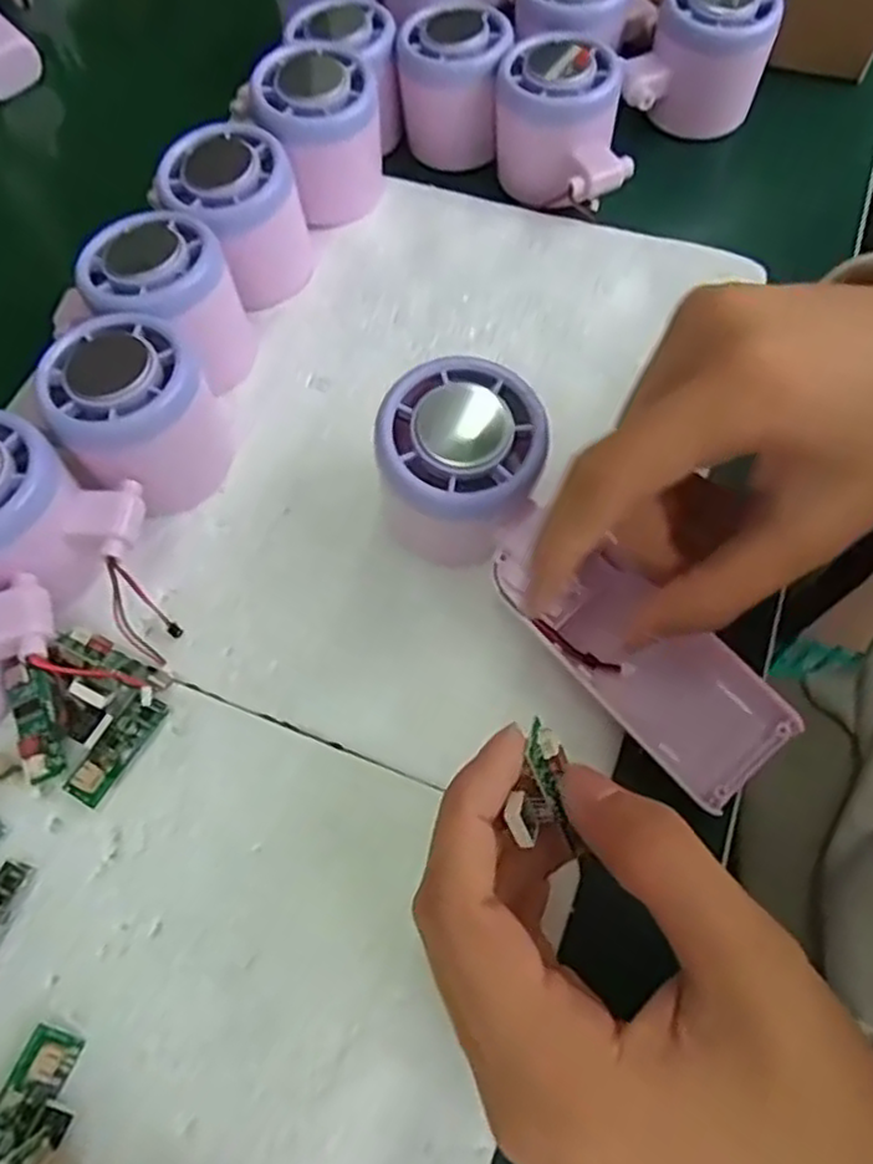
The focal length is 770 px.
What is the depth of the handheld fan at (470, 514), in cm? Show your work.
Edge pixels: (389, 390), (769, 759)
Real span ≈ 18.1 cm
Span in pixels = √((769 - 389)² + (759 - 390)²) = 530 px
Distance from the camera = focal length × real span / span in pixels = 770 × 18.1 / 530 = 26.3 cm
